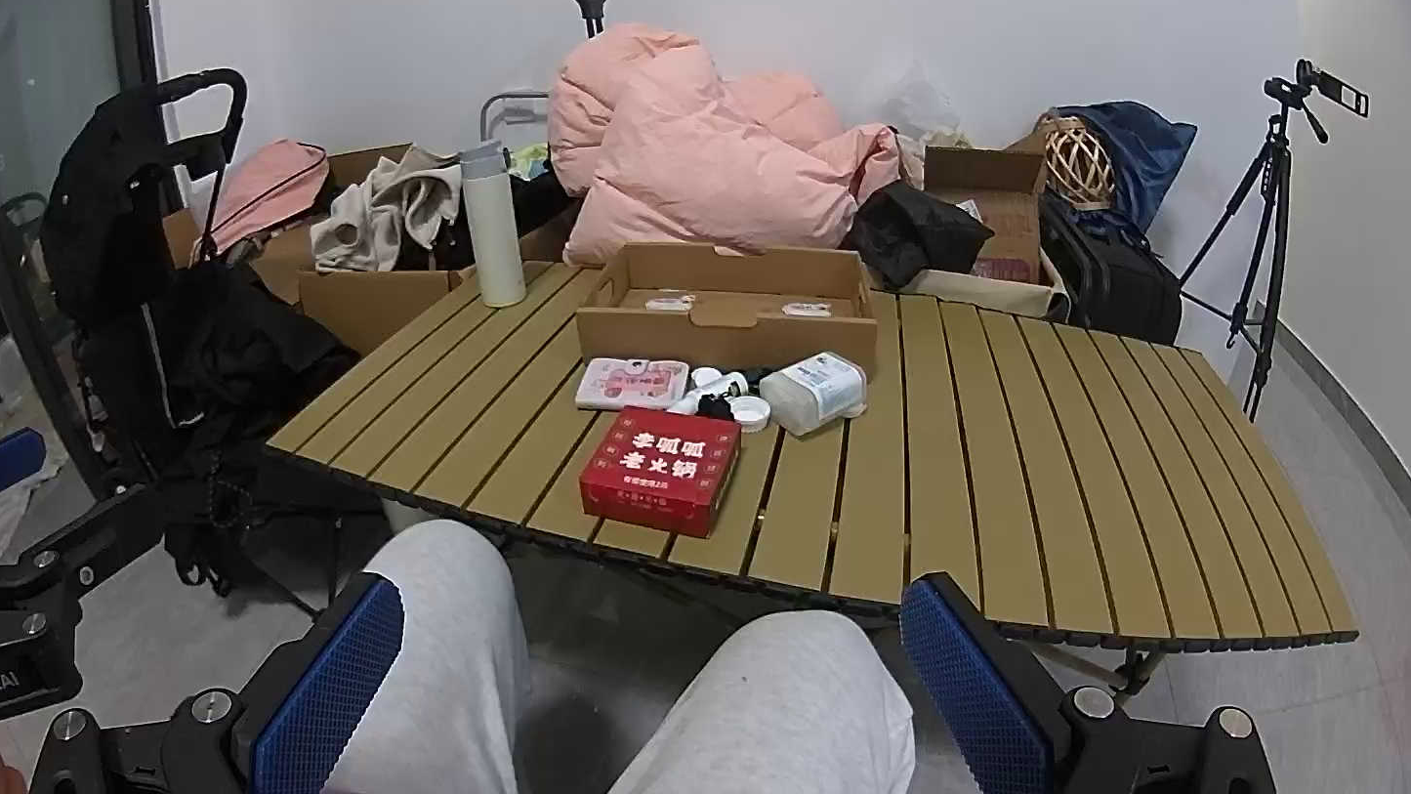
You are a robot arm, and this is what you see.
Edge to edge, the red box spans 0.107 metres.
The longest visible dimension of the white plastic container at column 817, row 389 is 0.092 metres.
